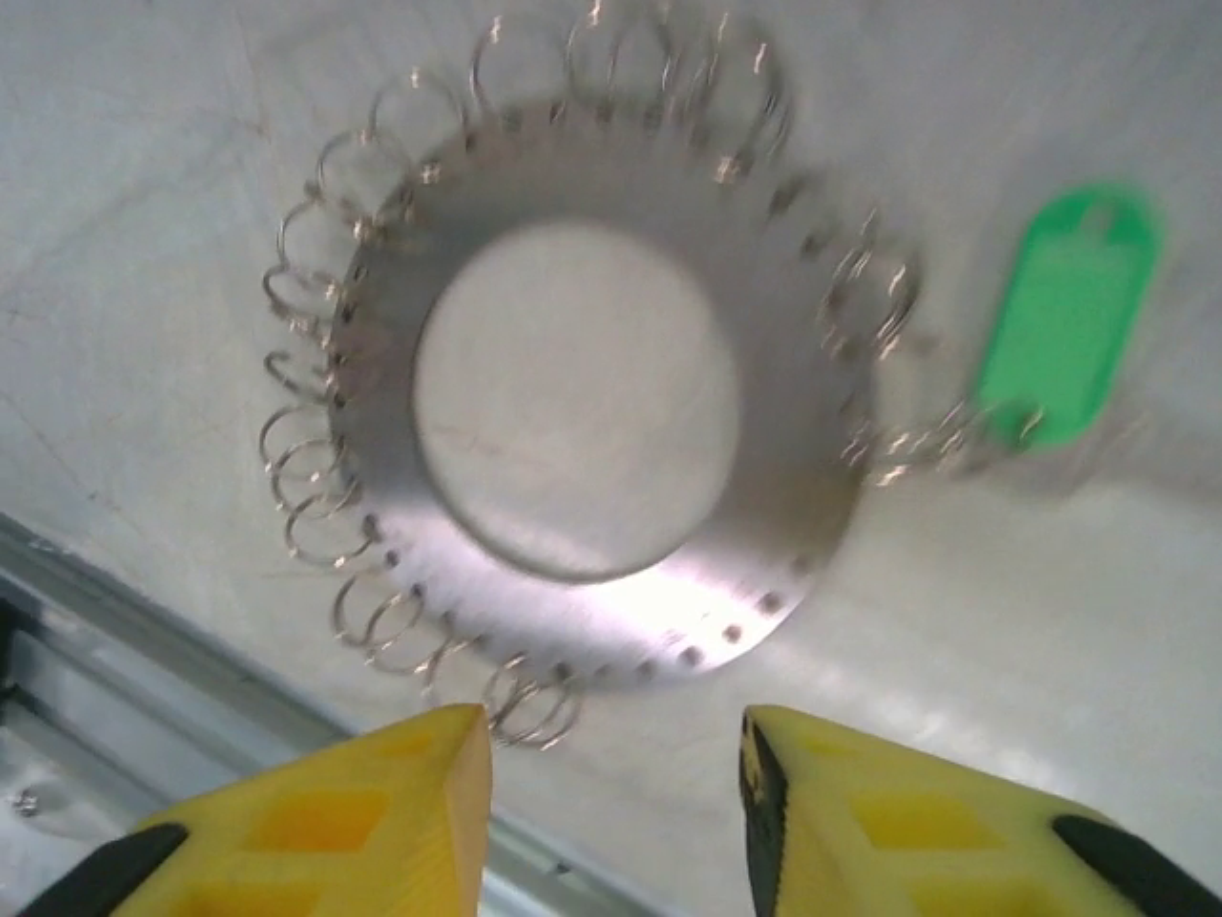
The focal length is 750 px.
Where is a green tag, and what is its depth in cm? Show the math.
Location: (1066, 316)
Edges: (1022, 450), (1111, 184)
Apparent span = sqrt((1111 - 1022)^2 + (450 - 184)^2) = 280 px
Physical span ≈ 5.1 cm
Distance from the camera = focal length * physical span / apparent span = 750 * 5.1 / 280 = 13.7 cm
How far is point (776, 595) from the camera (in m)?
0.168
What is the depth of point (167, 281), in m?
0.222
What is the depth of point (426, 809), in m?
0.067
